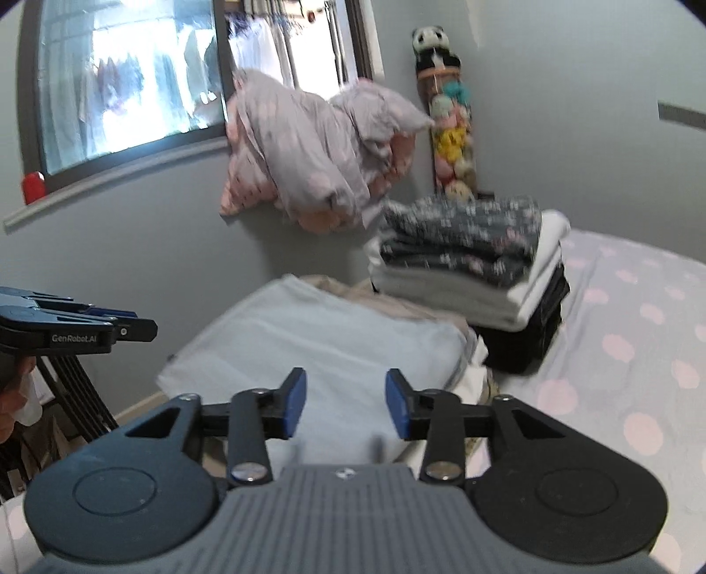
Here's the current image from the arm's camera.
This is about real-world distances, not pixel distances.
Input: Judging from the image, how far is pixel column 596, row 185 from pixel column 596, row 187?
Output: About 12 millimeters.
Input: quick q: pixel column 258, row 280 under 2000 millimeters from the cam?
Output: Yes.
Input: I want to know how far pixel column 240, row 98 is from the camera.
Output: About 1032 millimeters.
Input: I'd like the distance from the camera to pixel column 260, row 79.
Output: About 1043 millimeters.
Input: Pixel column 147, row 259 or pixel column 429, row 267: which one is farther away from the camera?
Output: Pixel column 147, row 259.
